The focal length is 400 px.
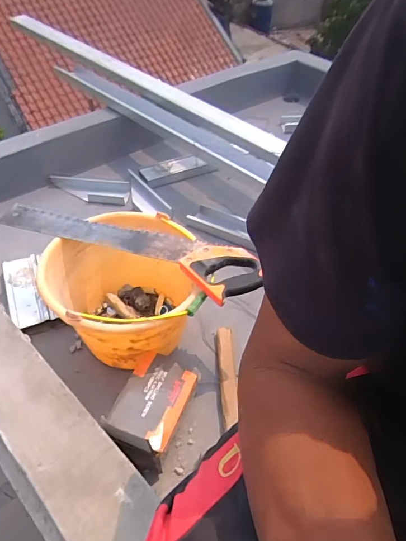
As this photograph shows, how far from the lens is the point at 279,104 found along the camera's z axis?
1810 mm

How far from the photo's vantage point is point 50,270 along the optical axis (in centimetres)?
77.4

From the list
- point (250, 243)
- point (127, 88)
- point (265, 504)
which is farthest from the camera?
point (127, 88)

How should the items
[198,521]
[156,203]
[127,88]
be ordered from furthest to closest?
[127,88]
[156,203]
[198,521]

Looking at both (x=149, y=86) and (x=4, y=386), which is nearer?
(x=4, y=386)

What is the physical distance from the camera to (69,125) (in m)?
1.286

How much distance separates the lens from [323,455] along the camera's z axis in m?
0.219

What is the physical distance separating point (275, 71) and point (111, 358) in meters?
1.397

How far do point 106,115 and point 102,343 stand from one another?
0.894 meters

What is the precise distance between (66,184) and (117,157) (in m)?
0.224

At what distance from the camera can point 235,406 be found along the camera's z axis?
2.418 feet

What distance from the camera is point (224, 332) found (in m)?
0.879

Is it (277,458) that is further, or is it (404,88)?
(277,458)

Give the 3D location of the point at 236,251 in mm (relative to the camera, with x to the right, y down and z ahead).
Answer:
(61, -35, 739)

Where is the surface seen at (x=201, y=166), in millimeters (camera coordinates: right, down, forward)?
(-5, -334, 1319)

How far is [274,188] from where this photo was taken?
0.284 meters

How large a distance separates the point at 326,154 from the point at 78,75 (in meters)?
1.573

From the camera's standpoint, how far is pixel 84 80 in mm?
1541

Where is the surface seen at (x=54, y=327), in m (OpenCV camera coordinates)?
(-0.328, 0.127, 0.892)

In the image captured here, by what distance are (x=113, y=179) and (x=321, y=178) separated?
111.8 cm

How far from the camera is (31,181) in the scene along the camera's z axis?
1323 mm

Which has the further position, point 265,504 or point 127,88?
point 127,88

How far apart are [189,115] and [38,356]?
36.52 inches
